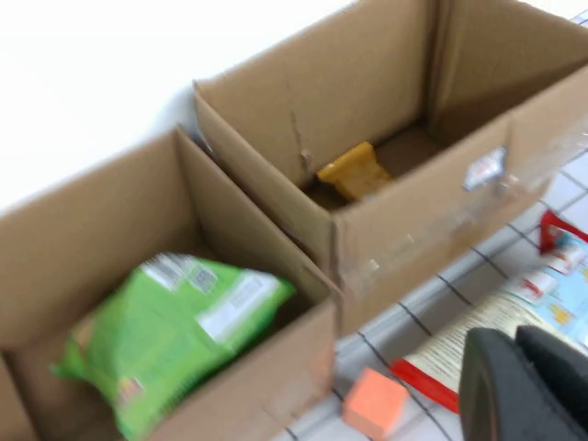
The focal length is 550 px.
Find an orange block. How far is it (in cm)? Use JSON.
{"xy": [372, 406], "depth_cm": 41.9}
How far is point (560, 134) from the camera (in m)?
0.449
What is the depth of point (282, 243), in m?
0.361
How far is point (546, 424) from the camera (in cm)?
7.7
